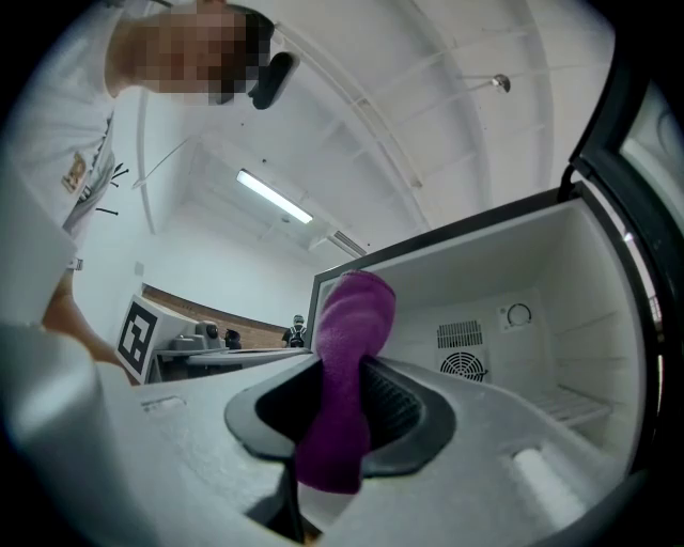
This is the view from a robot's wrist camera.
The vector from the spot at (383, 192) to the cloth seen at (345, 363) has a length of 314.9 cm.
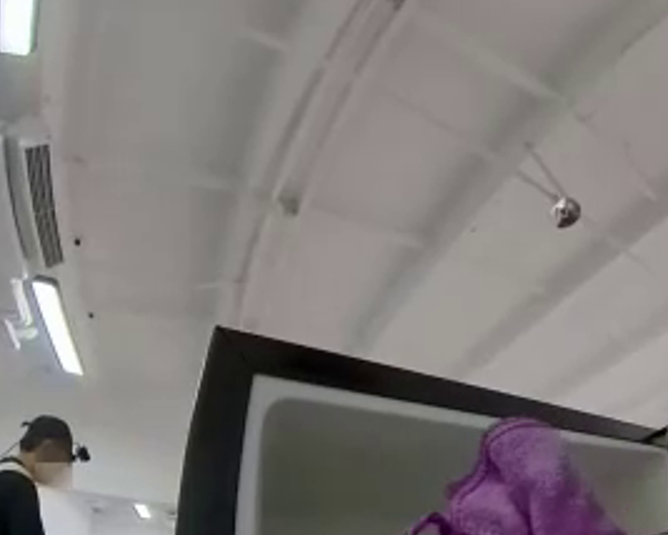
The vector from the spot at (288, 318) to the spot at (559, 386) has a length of 344.0 cm.
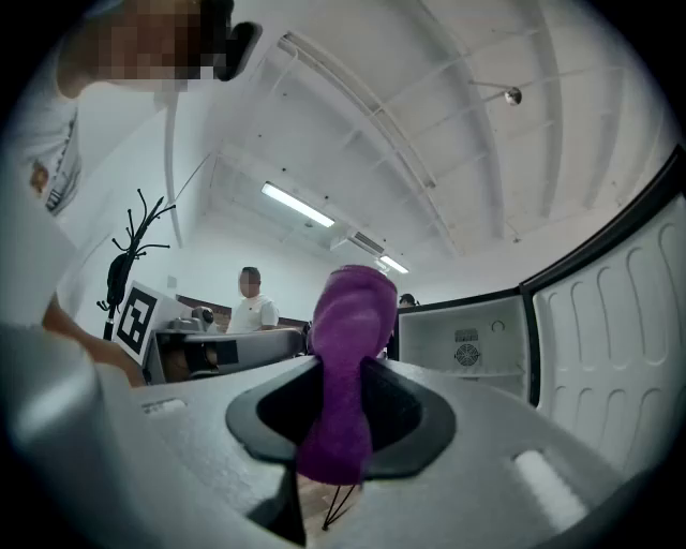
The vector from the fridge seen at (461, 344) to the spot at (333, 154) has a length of 285.0 cm.
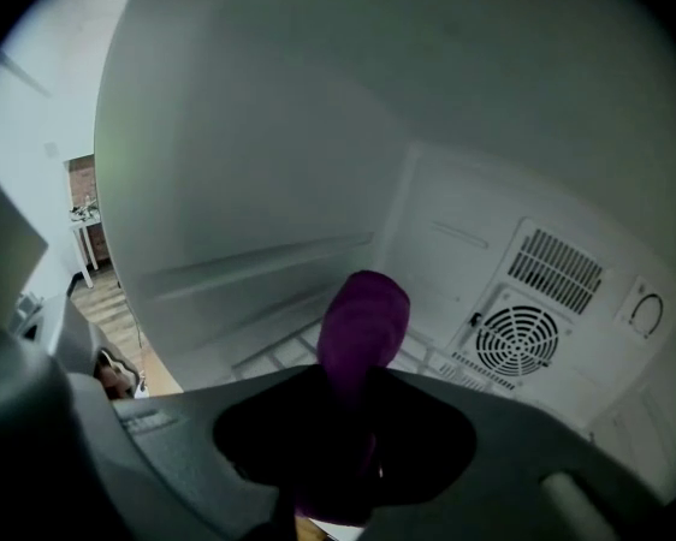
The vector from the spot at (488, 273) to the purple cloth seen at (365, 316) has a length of 13.0 cm.
